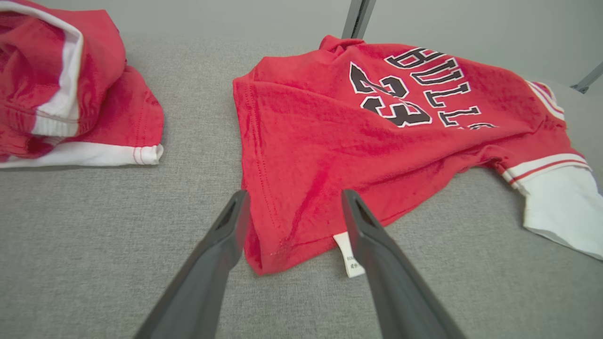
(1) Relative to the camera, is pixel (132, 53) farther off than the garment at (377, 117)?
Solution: yes
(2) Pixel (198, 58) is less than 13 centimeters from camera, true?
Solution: no
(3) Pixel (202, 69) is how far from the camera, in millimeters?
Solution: 272
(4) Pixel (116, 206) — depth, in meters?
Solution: 0.161
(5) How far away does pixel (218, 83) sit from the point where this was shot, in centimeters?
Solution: 25.7
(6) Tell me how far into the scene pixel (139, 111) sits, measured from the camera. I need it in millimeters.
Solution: 188
